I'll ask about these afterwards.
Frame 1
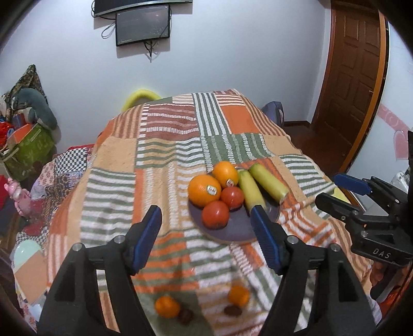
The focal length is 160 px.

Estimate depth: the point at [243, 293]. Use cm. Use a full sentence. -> The distance between the lens and the point at [243, 293] is 17.1 cm.
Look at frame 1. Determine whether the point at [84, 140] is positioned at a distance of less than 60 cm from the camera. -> no
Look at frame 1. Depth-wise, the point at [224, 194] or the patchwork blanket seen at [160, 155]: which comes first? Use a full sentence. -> When the point at [224, 194] and the patchwork blanket seen at [160, 155] are compared by distance to the camera, the closer is the point at [224, 194].
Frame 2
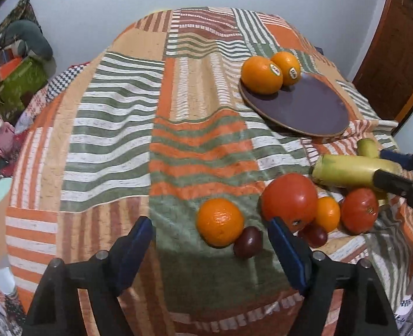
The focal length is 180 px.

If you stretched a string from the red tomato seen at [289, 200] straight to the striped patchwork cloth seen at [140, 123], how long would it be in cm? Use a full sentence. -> Measured point to point, the red tomato seen at [289, 200] and the striped patchwork cloth seen at [140, 123] are 18.5 cm apart.
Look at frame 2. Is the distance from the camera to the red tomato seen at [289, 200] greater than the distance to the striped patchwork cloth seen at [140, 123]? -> no
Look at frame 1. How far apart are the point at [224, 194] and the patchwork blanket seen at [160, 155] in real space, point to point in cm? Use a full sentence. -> The 3D distance between the point at [224, 194] and the patchwork blanket seen at [160, 155] comes to 22.7 cm.
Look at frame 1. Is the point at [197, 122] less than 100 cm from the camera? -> yes
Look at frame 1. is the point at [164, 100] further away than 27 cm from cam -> yes
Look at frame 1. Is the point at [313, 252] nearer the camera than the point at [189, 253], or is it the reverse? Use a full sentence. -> For the point at [313, 252] versus the point at [189, 253], closer to the camera is the point at [313, 252].
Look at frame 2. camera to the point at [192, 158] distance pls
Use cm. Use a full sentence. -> Looking through the camera, the point at [192, 158] is about 18.8 cm away.
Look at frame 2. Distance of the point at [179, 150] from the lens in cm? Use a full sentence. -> The distance from the camera to the point at [179, 150] is 19.5 cm.
